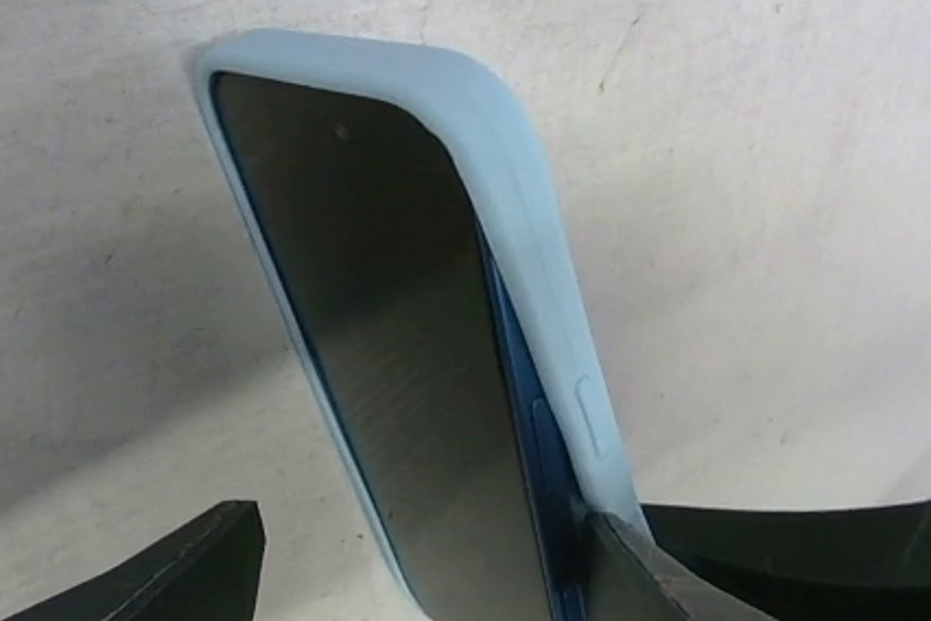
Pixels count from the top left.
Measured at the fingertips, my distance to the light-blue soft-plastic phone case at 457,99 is 3 inches.
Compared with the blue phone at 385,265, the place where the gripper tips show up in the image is lower.
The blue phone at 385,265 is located 2 inches from the end effector's fingertips.
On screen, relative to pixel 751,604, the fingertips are higher.
